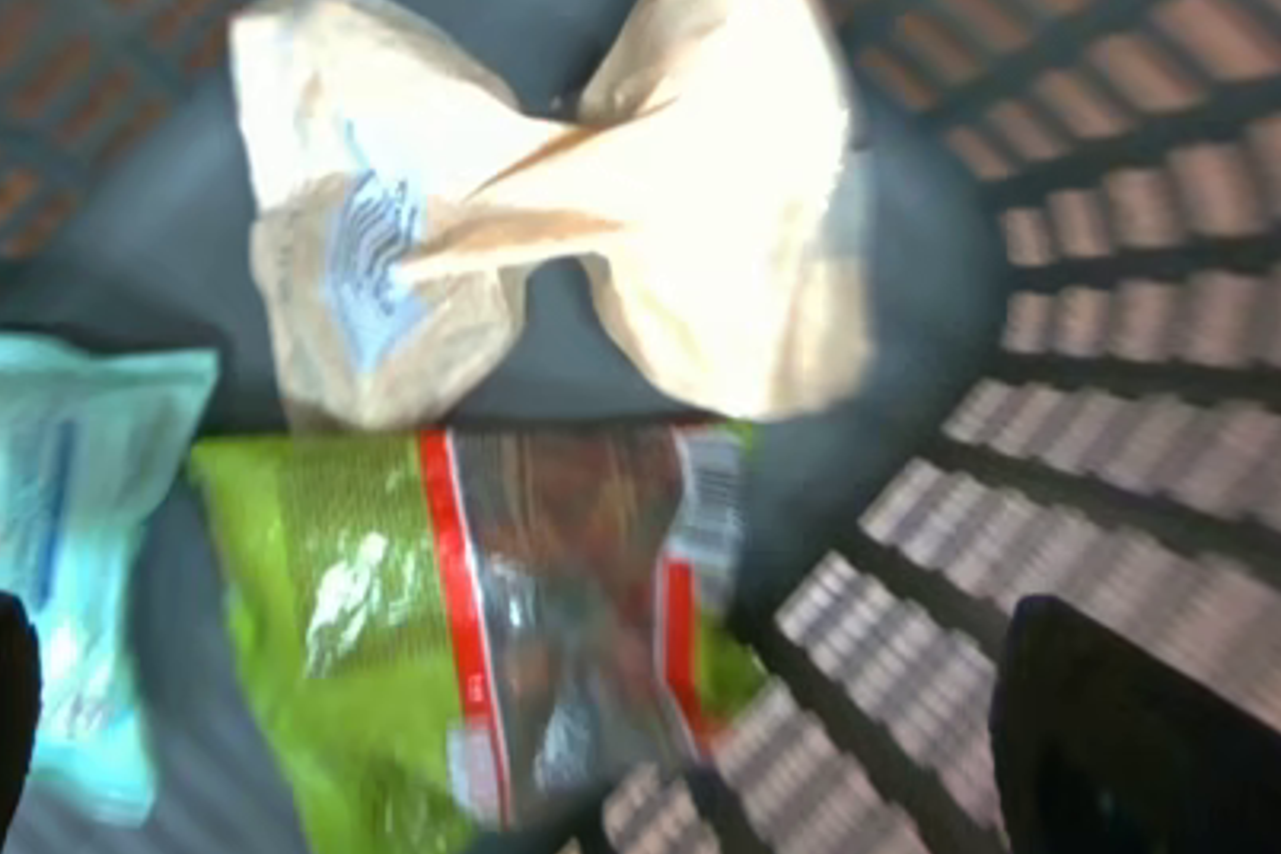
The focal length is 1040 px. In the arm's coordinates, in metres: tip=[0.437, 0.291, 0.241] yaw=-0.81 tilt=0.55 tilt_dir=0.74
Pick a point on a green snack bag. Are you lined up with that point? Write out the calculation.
Green snack bag: at (479, 571)
Spot straight below the gripper: (483, 473)
Offset right in the picture ≈ -0.001 m
Offset up in the picture ≈ -0.025 m
Picture right, in the arm's axes = (cos(yaw), sin(yaw)) = (cos(-0.81), sin(-0.81)) = (0.689, -0.724)
Picture up, in the arm's axes = (-sin(yaw), cos(yaw)) = (0.724, 0.689)
Move = offset right · picture right + offset up · picture up = -0.001 · (0.689, -0.724) + (-0.025) · (0.724, 0.689) = (-0.019, -0.017) m
Target = tip + move = (0.437, 0.291) + (-0.019, -0.017) = (0.418, 0.274) m
Length of the move = √((-0.019)² + (-0.017)²) = 0.025 m
Lined up (within 0.02 m)? 0.025 ≥ 0.02, so no
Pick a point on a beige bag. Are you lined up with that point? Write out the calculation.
Beige bag: at (670, 189)
Spot straight below the gripper: (483, 473)
Offset right in the picture ≈ 0.046 m
Offset up in the picture ≈ 0.075 m
Picture right, in the arm's axes = (cos(yaw), sin(yaw)) = (cos(-0.81), sin(-0.81)) = (0.689, -0.724)
Picture up, in the arm's axes = (-sin(yaw), cos(yaw)) = (0.724, 0.689)
Move = offset right · picture right + offset up · picture up = 0.046 · (0.689, -0.724) + 0.075 · (0.724, 0.689) = (0.086, 0.018) m
Target = tip + move = (0.437, 0.291) + (0.086, 0.018) = (0.523, 0.309) m
Length of the move = √(0.086² + 0.018²) = 0.088 m
Lined up (within 0.02 m)? 0.088 ≥ 0.02, so no
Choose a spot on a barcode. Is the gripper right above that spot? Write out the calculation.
Barcode: at (705, 533)
Spot straight below the gripper: (483, 473)
Offset right in the picture ≈ 0.062 m
Offset up in the picture ≈ -0.016 m
Picture right, in the arm's axes = (cos(yaw), sin(yaw)) = (cos(-0.81), sin(-0.81)) = (0.689, -0.724)
Picture up, in the arm's axes = (-sin(yaw), cos(yaw)) = (0.724, 0.689)
Move = offset right · picture right + offset up · picture up = 0.062 · (0.689, -0.724) + (-0.016) · (0.724, 0.689) = (0.031, -0.056) m
Target = tip + move = (0.437, 0.291) + (0.031, -0.056) = (0.468, 0.235) m
Length of the move = √(0.031² + (-0.056)²) = 0.064 m
Lined up (within 0.02 m)? 0.064 ≥ 0.02, so no
